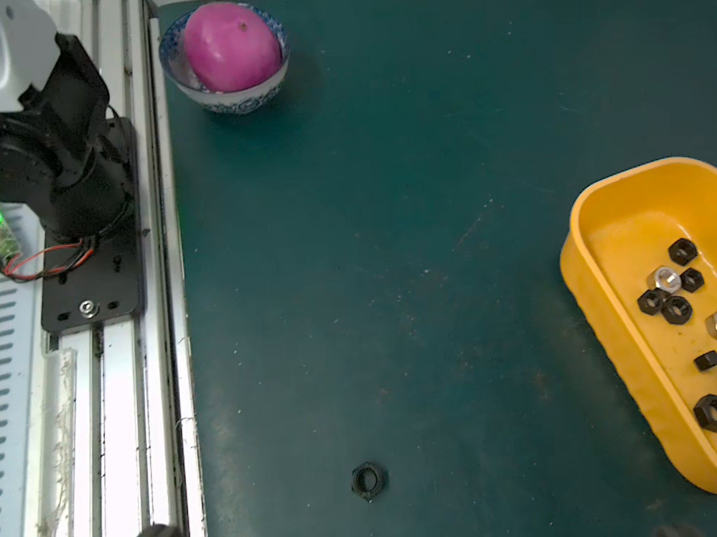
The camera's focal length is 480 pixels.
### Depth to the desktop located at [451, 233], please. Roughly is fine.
18 in.

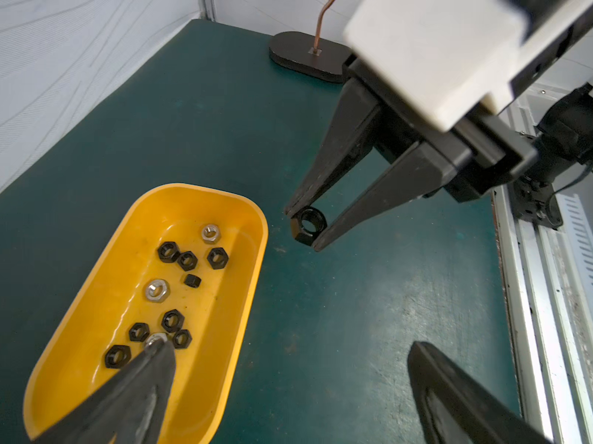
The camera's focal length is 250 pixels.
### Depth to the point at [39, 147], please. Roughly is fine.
15 in.

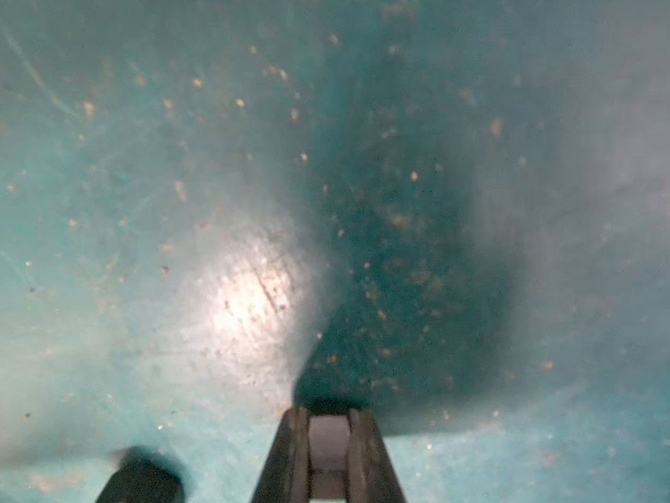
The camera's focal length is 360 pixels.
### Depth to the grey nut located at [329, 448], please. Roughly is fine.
3 in.

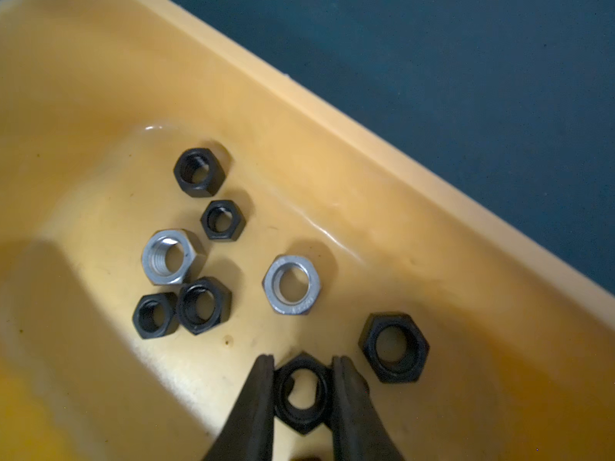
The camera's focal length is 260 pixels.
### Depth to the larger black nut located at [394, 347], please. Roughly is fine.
4 in.

